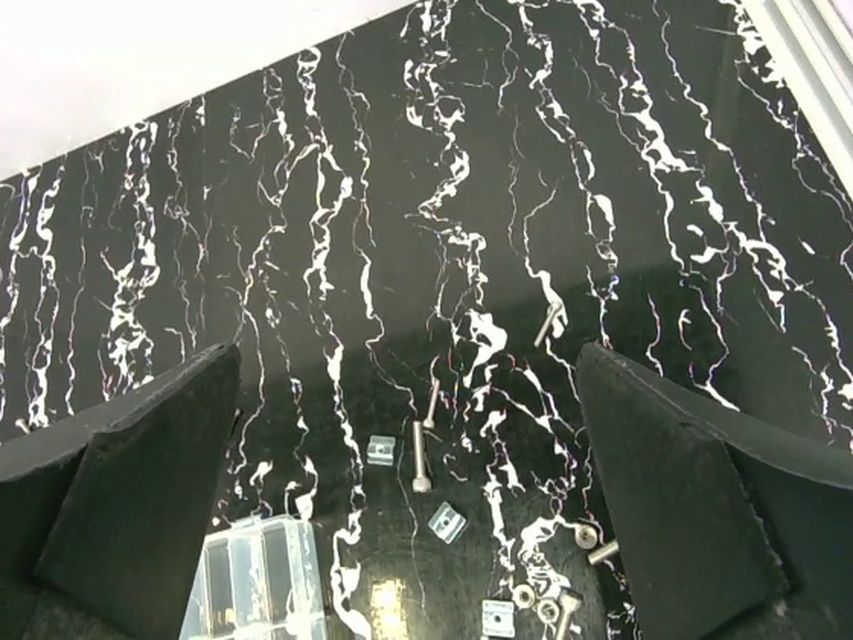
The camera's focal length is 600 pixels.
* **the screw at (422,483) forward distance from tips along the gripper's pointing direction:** 3.1 in
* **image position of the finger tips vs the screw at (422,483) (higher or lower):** higher
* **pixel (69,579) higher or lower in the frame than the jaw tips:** lower
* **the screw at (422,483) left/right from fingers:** 0.4 in right
